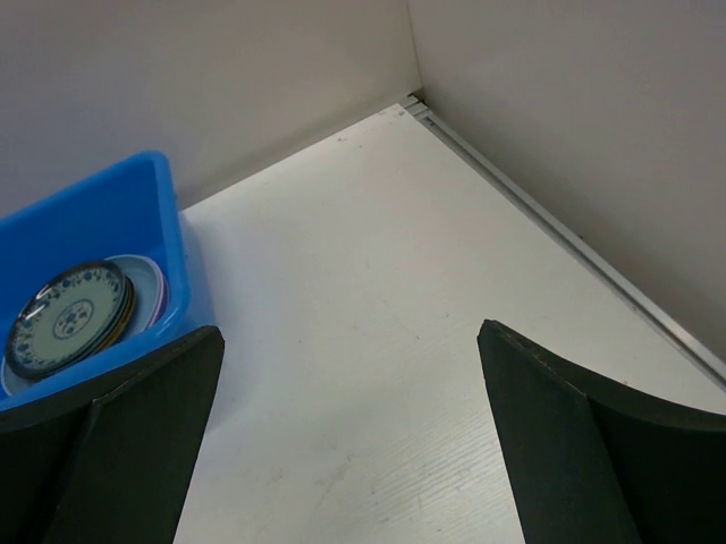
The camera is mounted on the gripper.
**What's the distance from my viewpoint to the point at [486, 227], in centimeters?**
about 50.6cm

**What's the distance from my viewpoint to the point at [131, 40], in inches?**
about 20.8in

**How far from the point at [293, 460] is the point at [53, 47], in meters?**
about 0.524m

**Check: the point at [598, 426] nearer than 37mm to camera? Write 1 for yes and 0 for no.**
0

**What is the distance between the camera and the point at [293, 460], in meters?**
about 0.395m

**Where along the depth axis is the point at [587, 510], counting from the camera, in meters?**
about 0.078m

